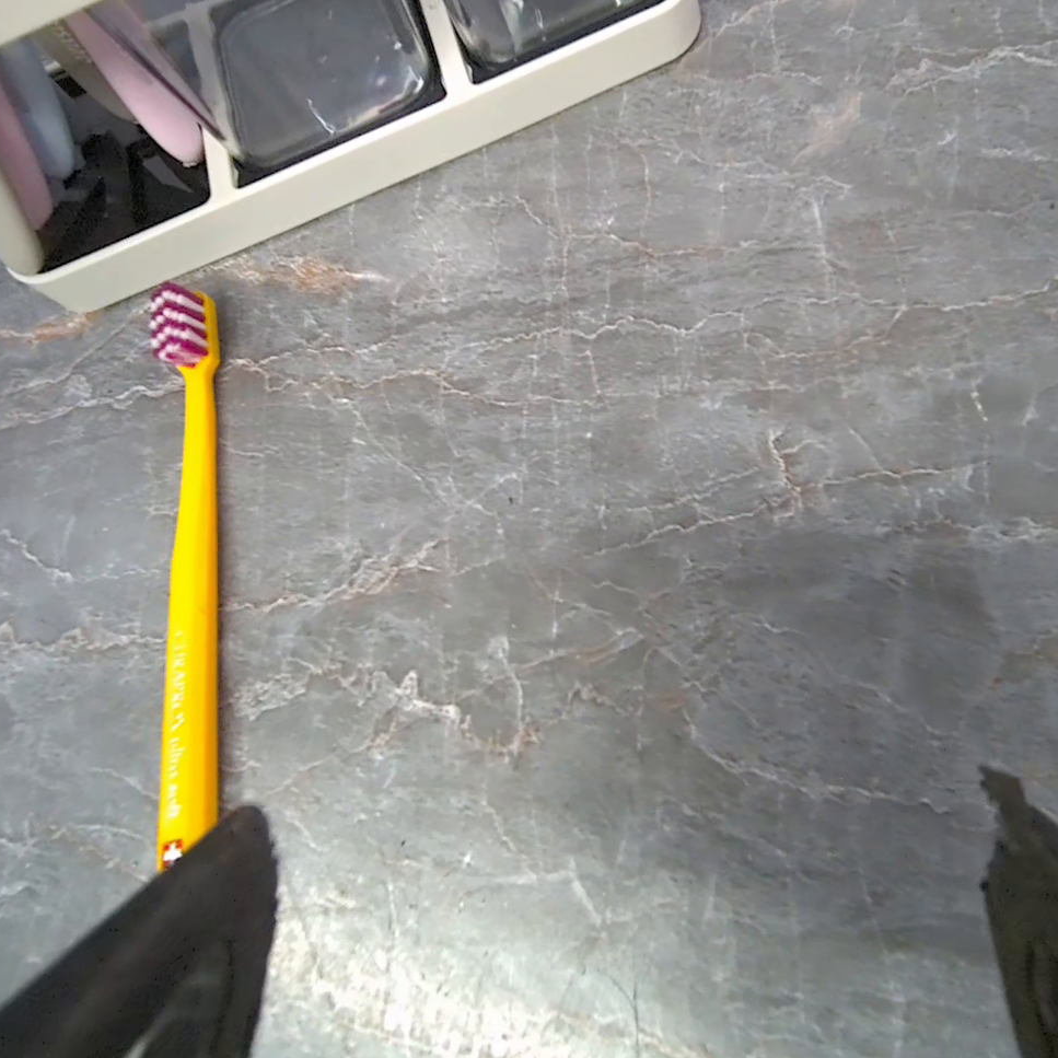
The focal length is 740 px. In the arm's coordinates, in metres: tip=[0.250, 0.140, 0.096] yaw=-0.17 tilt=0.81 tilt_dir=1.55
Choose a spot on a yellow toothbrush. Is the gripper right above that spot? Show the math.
Yellow toothbrush: at (196, 573)
Going straight down, the gripper lands at: (684, 791)
Offset right in the picture ≈ -0.132 m
Offset up in the picture ≈ 0.048 m
Picture right, in the arm's axes = (cos(yaw), sin(yaw)) = (cos(-0.17), sin(-0.17)) = (0.986, -0.169)
Picture up, in the arm's axes = (-sin(yaw), cos(yaw)) = (0.169, 0.986)
Move = offset right × picture right + offset up × picture up = -0.132 × (0.986, -0.169) + 0.048 × (0.169, 0.986) = (-0.122, 0.070) m
Target = tip + move = (0.250, 0.140) + (-0.122, 0.070) = (0.128, 0.210) m
Length of the move = √((-0.122)² + 0.070²) = 0.141 m
Lined up (within 0.02 m)? 0.141 ≥ 0.02, so no
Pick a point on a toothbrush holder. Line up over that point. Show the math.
Toothbrush holder: at (368, 174)
Going straight down, the gripper lands at: (684, 791)
Offset right in the picture ≈ -0.095 m
Offset up in the picture ≈ 0.163 m
Picture right, in the arm's axes = (cos(yaw), sin(yaw)) = (cos(-0.17), sin(-0.17)) = (0.986, -0.169)
Picture up, in the arm's axes = (-sin(yaw), cos(yaw)) = (0.169, 0.986)
Move = offset right × picture right + offset up × picture up = -0.095 × (0.986, -0.169) + 0.163 × (0.169, 0.986) = (-0.066, 0.177) m
Target = tip + move = (0.250, 0.140) + (-0.066, 0.177) = (0.184, 0.317) m
Length of the move = √((-0.066)² + 0.177²) = 0.189 m
Already lined up (within 0.02 m)? 0.189 ≥ 0.02, so no
